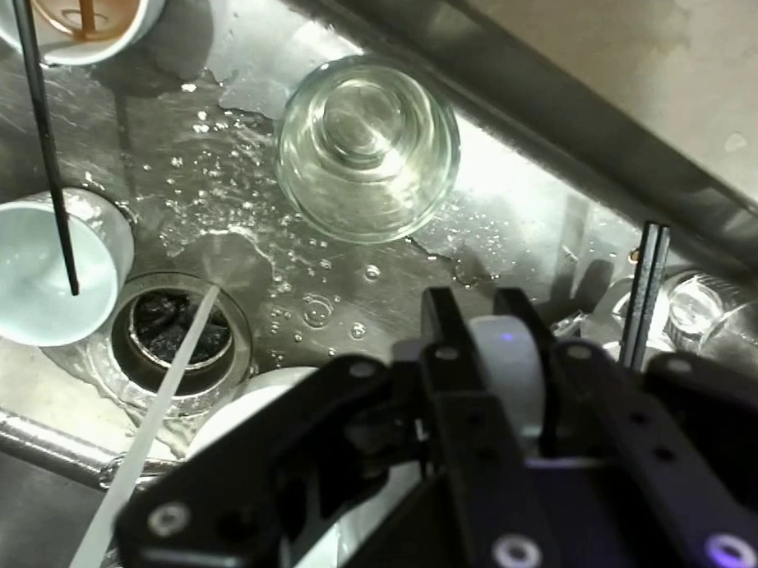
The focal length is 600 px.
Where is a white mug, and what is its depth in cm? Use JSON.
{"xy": [0, 240], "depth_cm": 33.9}
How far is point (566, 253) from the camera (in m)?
0.433
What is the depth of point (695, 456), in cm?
8.9
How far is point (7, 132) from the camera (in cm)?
37.9
